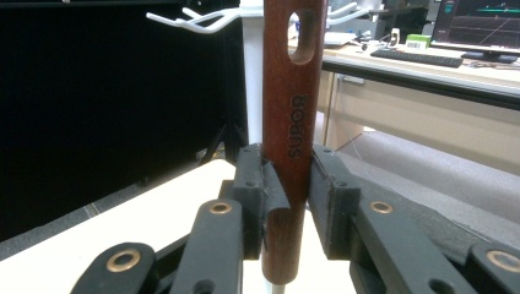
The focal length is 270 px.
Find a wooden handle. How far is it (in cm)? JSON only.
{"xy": [291, 70], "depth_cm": 8.1}
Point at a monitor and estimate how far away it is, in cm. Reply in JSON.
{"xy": [477, 23], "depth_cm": 148.4}
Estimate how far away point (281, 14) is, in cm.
7.7
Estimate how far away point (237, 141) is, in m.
1.680
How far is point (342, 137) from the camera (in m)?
1.998
